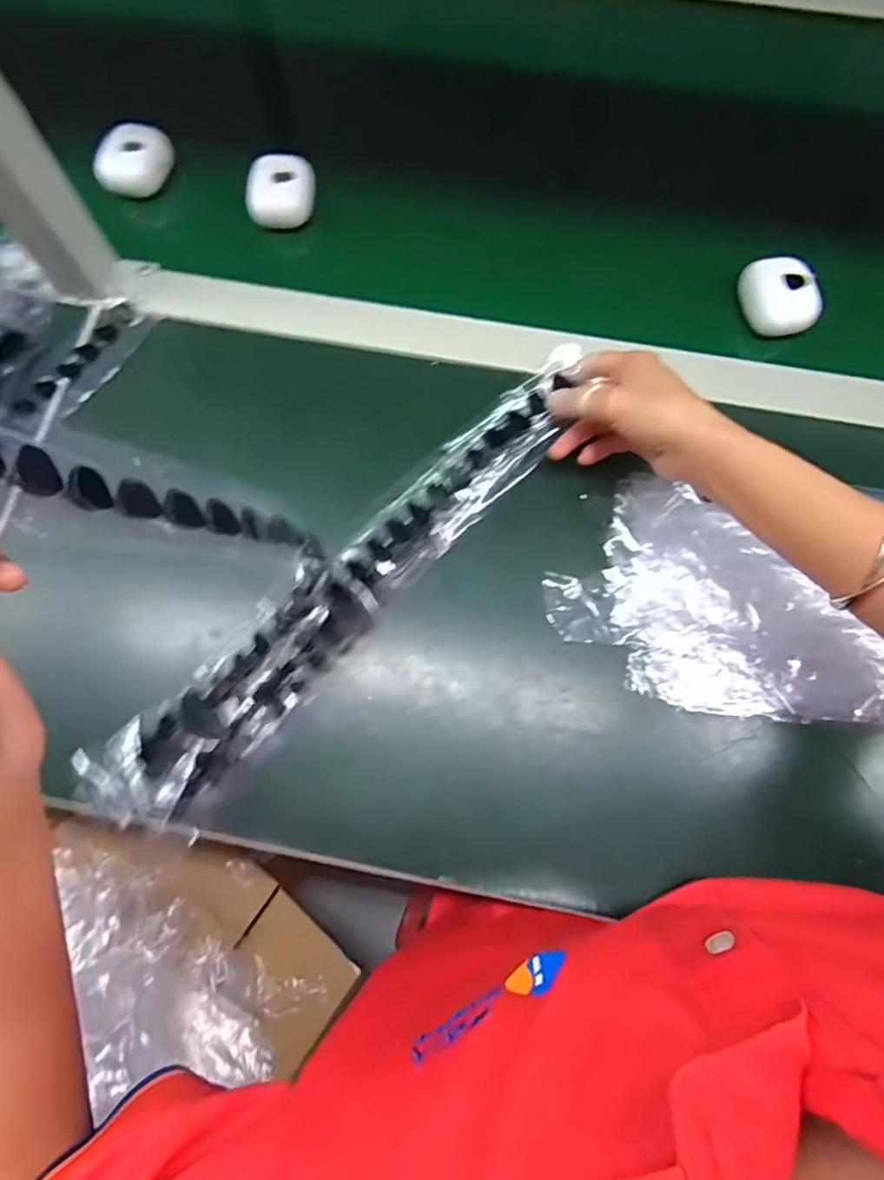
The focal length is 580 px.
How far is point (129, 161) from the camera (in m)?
0.465
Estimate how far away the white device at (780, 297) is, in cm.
43.1
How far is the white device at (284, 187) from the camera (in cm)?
46.6
